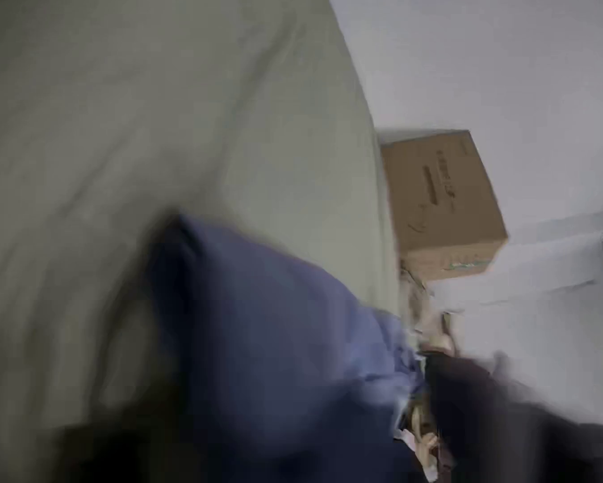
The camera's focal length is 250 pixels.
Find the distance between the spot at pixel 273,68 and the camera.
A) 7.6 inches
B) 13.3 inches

A) 7.6 inches

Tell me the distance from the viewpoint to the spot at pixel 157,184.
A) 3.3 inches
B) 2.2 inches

A) 3.3 inches

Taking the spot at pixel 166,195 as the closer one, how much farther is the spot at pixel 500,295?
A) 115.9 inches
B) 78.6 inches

B) 78.6 inches

